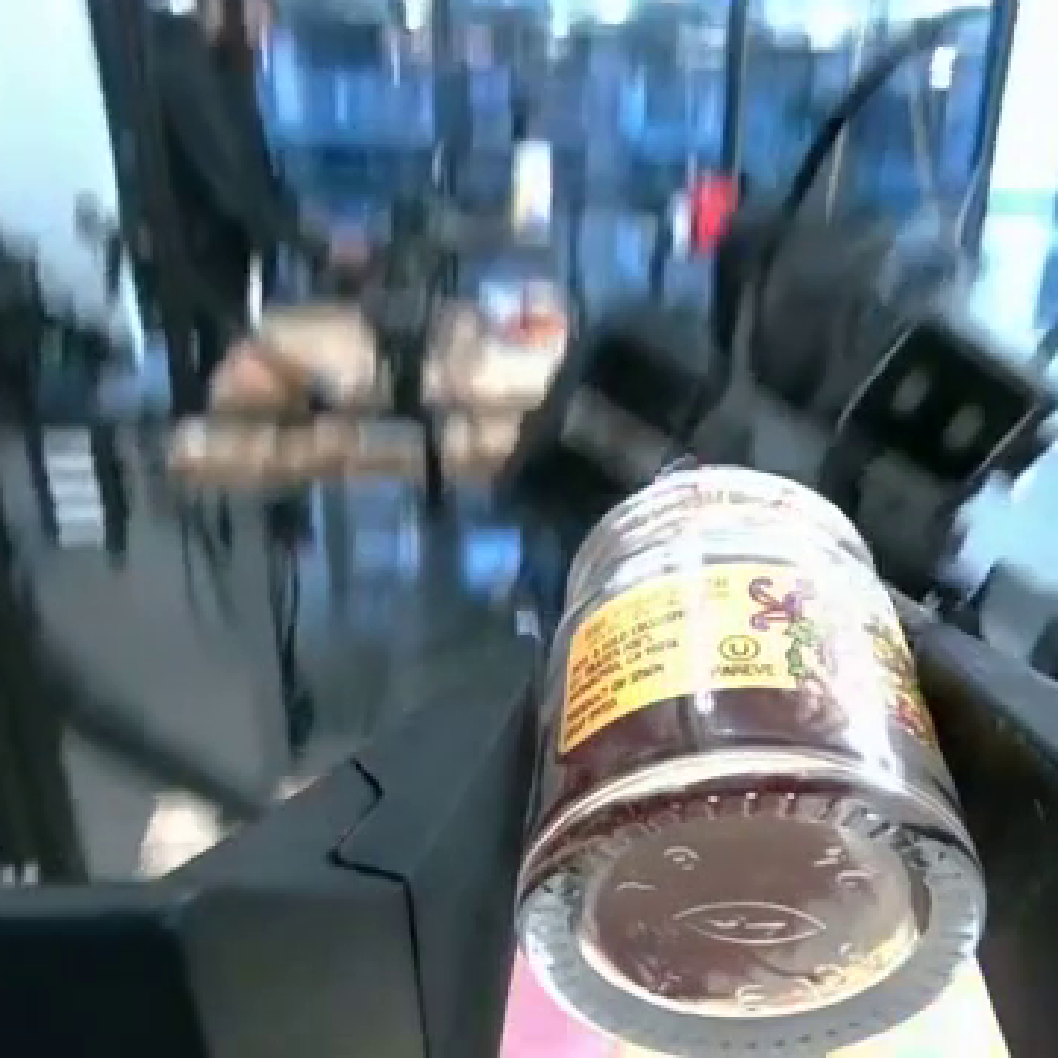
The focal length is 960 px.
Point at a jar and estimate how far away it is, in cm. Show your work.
Location: (750, 880)
Edge pixels: (539, 761), (938, 761)
Span in pixels = 938 - 539 = 399 px
True span ≈ 3.5 cm
Depth = focal length × true span / span in pixels = 960 × 3.5 / 399 = 8.4 cm
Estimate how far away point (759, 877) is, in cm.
8.0
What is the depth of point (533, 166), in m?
3.705
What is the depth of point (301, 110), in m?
3.616
